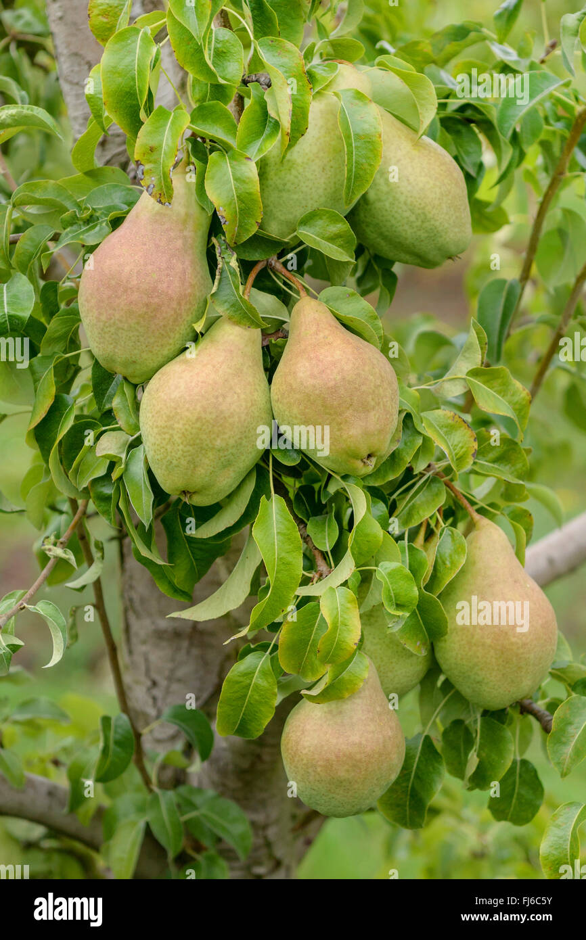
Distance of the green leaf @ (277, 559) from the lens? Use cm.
Estimated at 68.8 cm.
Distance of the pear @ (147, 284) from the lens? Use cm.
Estimated at 69.3 cm.
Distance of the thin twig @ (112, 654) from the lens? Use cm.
Estimated at 96.4 cm.
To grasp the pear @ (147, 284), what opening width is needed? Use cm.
I'd estimate 6.4 cm.
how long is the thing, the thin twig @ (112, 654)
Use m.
0.209 m.
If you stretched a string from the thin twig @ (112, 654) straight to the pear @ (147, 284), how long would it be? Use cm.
Looks like 35.6 cm.
